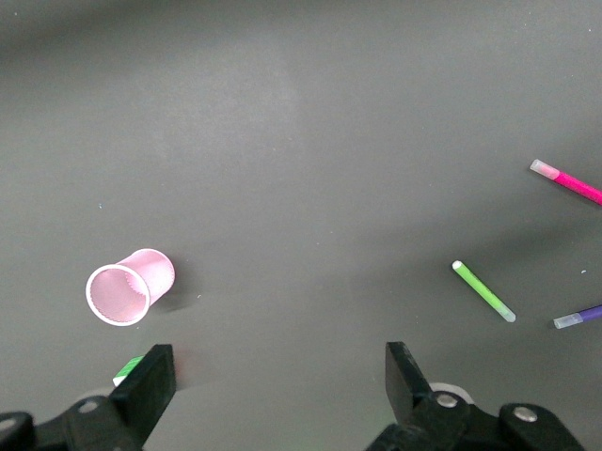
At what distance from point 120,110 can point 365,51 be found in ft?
1.202

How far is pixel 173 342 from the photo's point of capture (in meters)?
0.615

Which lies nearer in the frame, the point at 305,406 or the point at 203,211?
the point at 203,211

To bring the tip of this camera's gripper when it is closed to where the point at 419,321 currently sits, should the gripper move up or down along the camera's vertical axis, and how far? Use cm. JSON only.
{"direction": "down", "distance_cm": 8.5}

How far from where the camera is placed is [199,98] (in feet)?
1.735

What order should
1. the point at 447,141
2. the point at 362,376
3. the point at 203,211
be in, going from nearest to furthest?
the point at 447,141, the point at 203,211, the point at 362,376

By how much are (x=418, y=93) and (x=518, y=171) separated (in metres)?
0.184

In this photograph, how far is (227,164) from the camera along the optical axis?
1.793 feet

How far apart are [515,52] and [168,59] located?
1.583 feet

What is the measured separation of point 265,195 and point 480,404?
0.493 m

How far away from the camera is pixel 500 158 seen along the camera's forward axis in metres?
0.519

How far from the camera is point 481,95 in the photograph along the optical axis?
1.651ft

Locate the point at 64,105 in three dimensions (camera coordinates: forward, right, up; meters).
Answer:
(0.543, -0.360, 0.186)

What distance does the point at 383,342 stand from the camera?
59.0cm

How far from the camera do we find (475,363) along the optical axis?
587 mm

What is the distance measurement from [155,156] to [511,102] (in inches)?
20.45

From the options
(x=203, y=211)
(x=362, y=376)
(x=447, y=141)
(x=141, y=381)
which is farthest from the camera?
(x=362, y=376)

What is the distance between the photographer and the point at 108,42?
1.708 ft

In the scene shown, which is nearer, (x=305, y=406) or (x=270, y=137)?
(x=270, y=137)

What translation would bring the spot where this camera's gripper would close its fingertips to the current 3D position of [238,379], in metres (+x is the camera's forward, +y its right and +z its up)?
(0.457, -0.102, -0.194)

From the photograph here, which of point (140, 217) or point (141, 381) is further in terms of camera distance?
point (140, 217)

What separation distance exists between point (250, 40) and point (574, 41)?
0.435m

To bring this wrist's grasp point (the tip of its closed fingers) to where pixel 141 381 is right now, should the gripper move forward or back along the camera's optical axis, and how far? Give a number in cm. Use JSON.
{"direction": "back", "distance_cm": 4.2}

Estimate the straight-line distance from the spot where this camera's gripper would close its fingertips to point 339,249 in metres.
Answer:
0.405

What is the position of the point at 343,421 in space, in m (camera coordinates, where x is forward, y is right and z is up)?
(0.625, 0.069, -0.331)

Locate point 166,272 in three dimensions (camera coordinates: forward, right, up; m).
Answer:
(0.567, -0.213, -0.068)

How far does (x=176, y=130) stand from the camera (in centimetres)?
54.1
